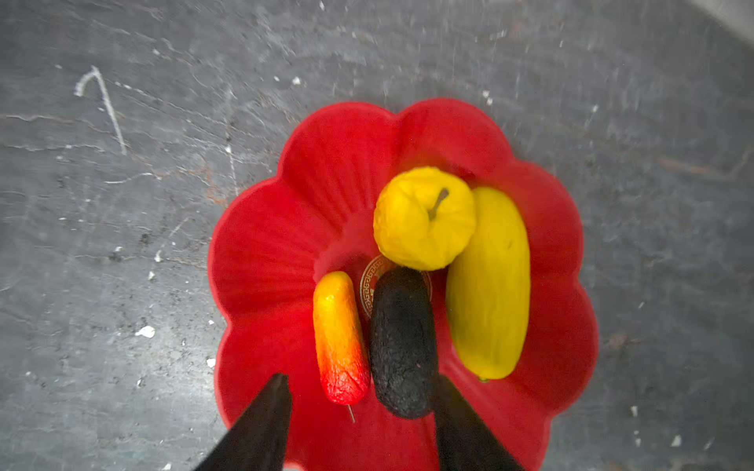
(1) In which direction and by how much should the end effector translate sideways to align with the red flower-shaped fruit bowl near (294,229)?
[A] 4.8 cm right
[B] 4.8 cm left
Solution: B
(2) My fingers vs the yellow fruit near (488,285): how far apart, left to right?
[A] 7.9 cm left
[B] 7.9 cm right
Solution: B
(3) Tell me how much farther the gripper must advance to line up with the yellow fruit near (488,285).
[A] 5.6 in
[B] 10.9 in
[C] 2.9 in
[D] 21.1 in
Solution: C
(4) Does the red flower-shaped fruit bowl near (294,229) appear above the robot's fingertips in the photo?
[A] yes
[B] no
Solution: A
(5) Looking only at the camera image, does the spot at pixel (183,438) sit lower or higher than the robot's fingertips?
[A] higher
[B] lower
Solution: B
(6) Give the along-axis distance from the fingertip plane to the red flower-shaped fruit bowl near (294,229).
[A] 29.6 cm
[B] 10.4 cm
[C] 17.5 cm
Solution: B
